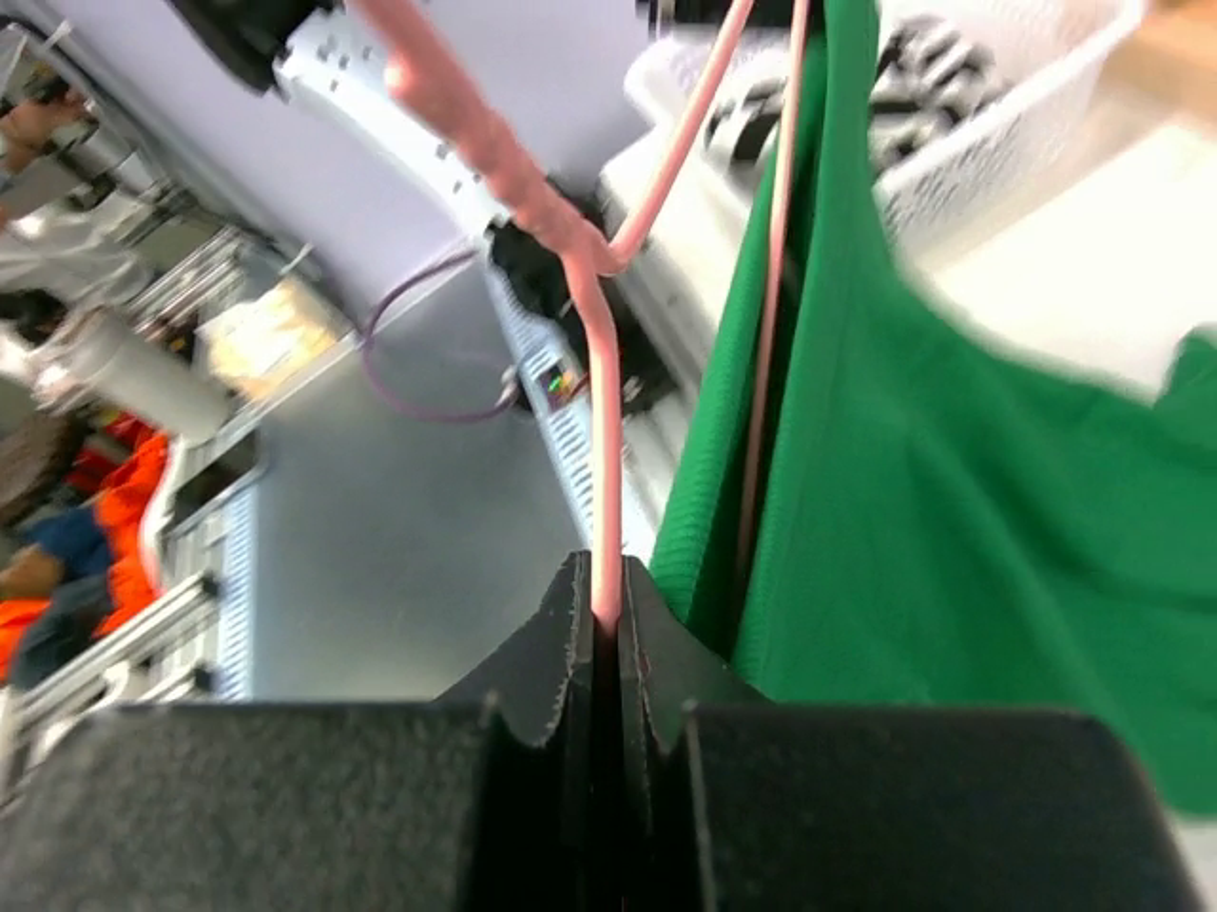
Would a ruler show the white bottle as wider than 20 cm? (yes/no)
no
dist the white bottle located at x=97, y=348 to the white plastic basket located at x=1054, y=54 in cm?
94.4 cm
